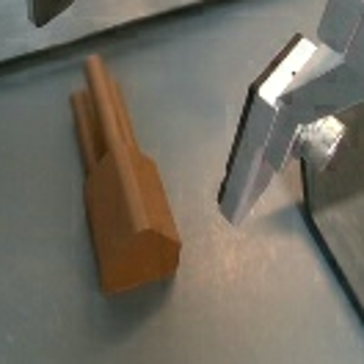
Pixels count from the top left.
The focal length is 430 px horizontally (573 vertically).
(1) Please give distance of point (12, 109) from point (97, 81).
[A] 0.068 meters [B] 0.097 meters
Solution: [A]
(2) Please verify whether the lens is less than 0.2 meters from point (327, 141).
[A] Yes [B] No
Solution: [A]
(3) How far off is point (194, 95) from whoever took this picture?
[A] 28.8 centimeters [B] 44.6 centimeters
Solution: [A]
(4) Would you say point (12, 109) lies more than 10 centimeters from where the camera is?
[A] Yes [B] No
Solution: [A]
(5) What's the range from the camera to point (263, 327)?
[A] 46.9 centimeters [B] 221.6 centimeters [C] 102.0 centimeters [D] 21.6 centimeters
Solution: [D]
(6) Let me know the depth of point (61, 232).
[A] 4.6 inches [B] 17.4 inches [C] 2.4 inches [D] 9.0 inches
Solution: [D]
